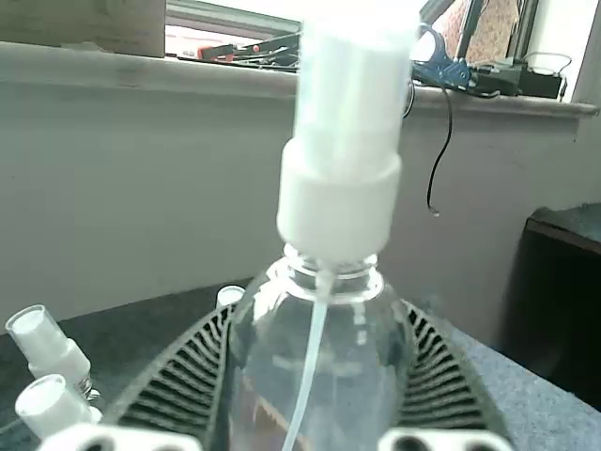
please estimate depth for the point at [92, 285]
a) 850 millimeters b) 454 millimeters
b
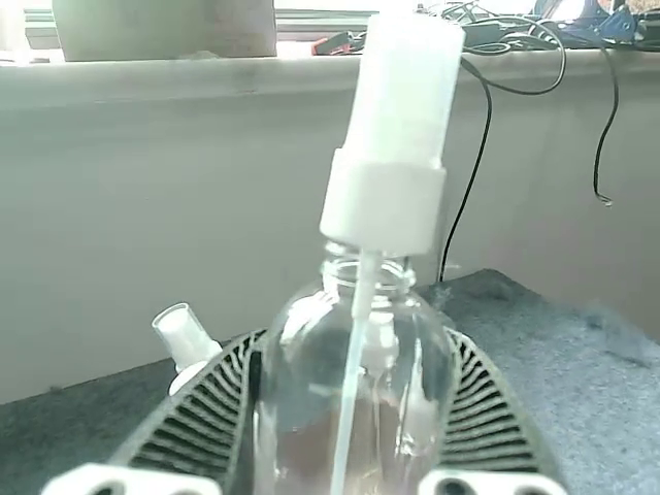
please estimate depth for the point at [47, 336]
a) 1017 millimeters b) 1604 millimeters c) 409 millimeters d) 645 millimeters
c
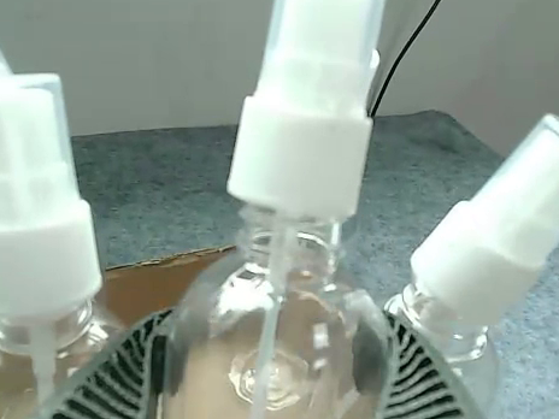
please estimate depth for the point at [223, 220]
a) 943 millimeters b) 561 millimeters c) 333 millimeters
c
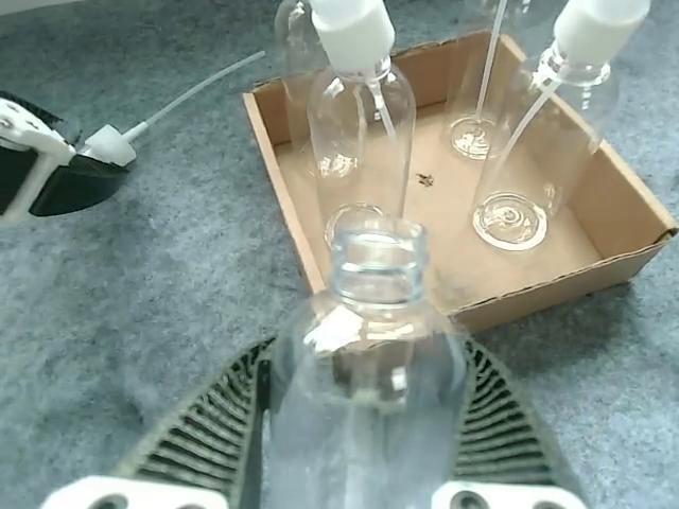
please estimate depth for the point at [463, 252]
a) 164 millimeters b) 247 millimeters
b
